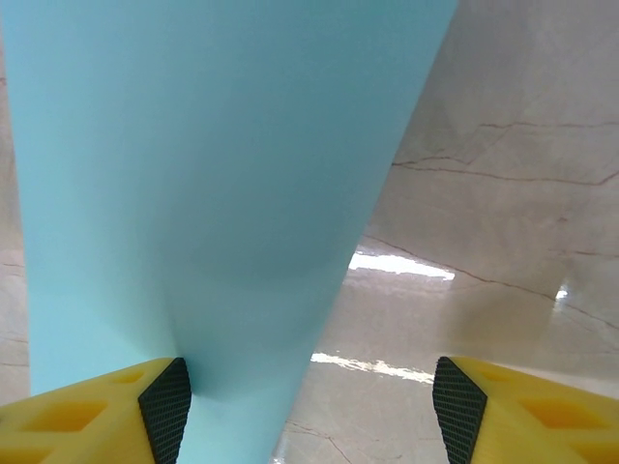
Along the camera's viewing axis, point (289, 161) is 6.5 cm out.
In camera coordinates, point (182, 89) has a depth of 6.3 cm.
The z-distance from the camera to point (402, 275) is 9.2 cm.
